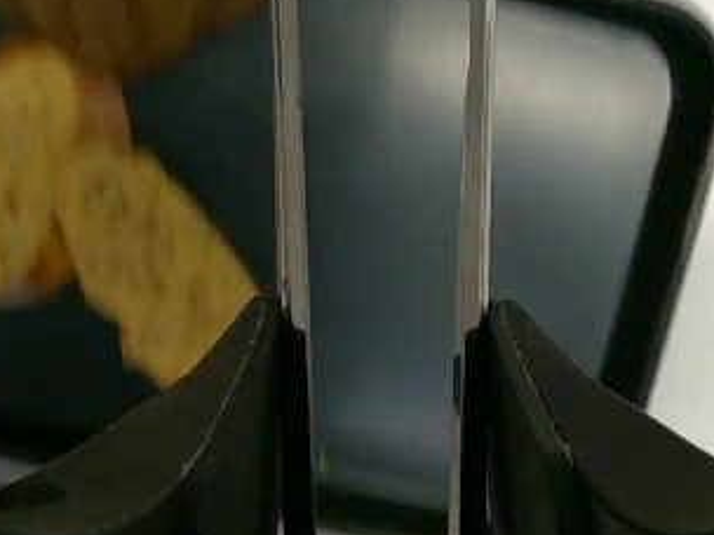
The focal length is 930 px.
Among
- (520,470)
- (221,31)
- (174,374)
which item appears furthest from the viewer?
(221,31)

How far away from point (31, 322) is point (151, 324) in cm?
7.5

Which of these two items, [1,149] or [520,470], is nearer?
[520,470]

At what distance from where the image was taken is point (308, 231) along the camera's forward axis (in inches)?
14.84

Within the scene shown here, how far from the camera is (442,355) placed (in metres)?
0.386

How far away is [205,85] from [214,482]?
0.303 meters

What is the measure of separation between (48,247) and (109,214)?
36 millimetres

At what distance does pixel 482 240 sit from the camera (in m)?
0.375

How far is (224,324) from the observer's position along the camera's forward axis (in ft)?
1.174

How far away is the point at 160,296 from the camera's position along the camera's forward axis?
34.4 centimetres

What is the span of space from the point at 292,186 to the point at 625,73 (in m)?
0.143

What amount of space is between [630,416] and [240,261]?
0.294 m

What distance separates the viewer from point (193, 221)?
1.186 feet

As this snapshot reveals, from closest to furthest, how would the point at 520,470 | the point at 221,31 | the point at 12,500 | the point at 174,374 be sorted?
the point at 12,500 < the point at 520,470 < the point at 174,374 < the point at 221,31

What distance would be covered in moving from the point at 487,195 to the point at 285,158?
0.271 ft

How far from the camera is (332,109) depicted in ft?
1.209

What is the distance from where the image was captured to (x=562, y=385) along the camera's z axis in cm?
10.4

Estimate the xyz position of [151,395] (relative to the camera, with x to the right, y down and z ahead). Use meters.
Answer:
(-0.084, 0.052, 0.391)

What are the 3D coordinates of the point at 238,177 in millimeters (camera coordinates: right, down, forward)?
(-48, -37, 374)

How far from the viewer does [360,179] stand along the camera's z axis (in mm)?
373

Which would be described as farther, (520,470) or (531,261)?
(531,261)

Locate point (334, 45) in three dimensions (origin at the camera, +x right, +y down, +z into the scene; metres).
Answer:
(-0.009, -0.089, 0.364)

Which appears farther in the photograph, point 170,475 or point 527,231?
point 527,231
